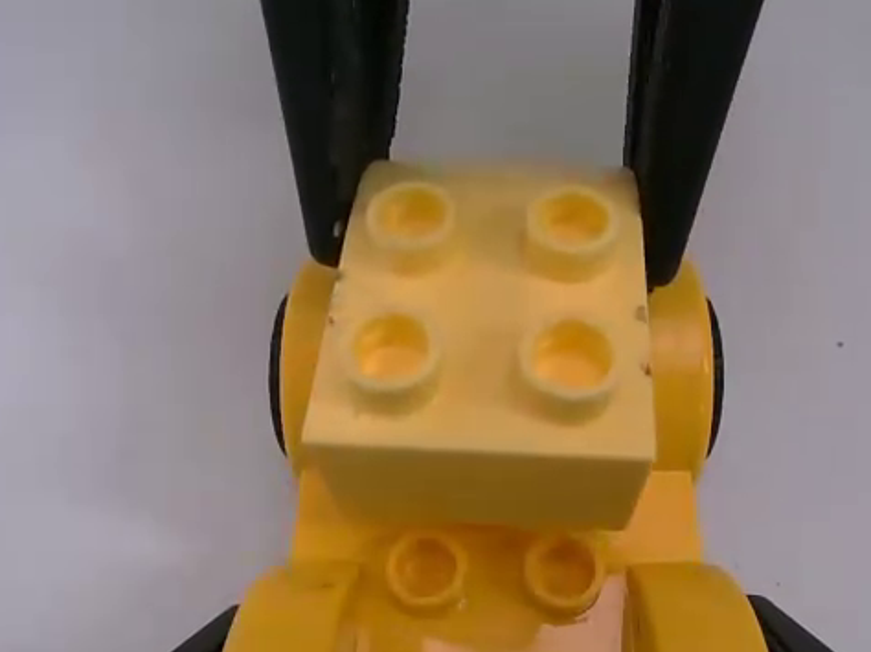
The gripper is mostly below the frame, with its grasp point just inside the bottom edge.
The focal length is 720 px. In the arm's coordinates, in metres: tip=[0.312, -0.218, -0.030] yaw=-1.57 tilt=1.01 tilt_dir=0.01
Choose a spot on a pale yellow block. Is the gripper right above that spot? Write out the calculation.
Pale yellow block: at (487, 338)
Spot straight below the gripper: (495, 641)
Error right in the picture ≈ 0.001 m
Error up in the picture ≈ 0.020 m
Picture right, in the arm's axes = (cos(yaw), sin(yaw)) = (cos(-1.57), sin(-1.57)) = (0.001, -1.000)
Picture up, in the arm's axes = (-sin(yaw), cos(yaw)) = (1.000, 0.001)
Move = error right × picture right + error up × picture up = 0.001 × (0.001, -1.000) + 0.020 × (1.000, 0.001) = (0.020, -0.001) m
New position = tip + move = (0.312, -0.218) + (0.020, -0.001) = (0.332, -0.219) m
Distance to move = √(0.020² + (-0.001)²) = 0.02002 m
Lined up (within 0.02 m)? 0.02002 ≥ 0.02, so no
